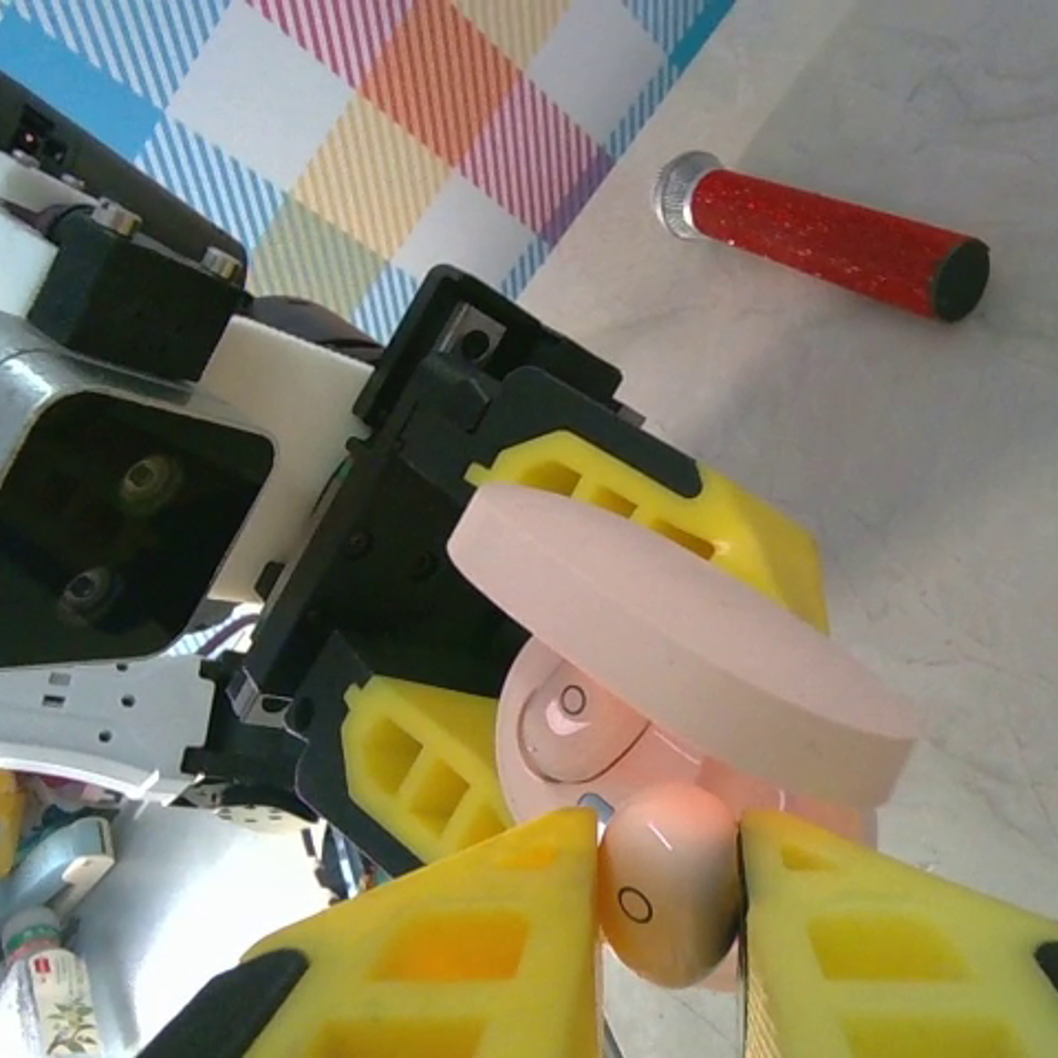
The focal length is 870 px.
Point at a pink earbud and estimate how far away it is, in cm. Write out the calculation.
Pixel: (668, 858)
Opposite edges: (671, 785), (671, 986)
Span in pixels = 986 - 785 = 201 px
Physical span ≈ 1.9 cm
Depth = focal length * physical span / span in pixels = 870 * 1.9 / 201 = 8.2 cm
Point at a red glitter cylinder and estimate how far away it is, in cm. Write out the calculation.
Pixel: (926, 270)
Opposite edges: (808, 275), (832, 199)
Span in pixels = sqrt((832 - 808)^2 + (275 - 199)^2) = 80 px
Physical span ≈ 3.8 cm
Depth = focal length * physical span / span in pixels = 870 * 3.8 / 80 = 41.3 cm
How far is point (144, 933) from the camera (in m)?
0.708
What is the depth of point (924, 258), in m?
0.384
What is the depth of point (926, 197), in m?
0.446
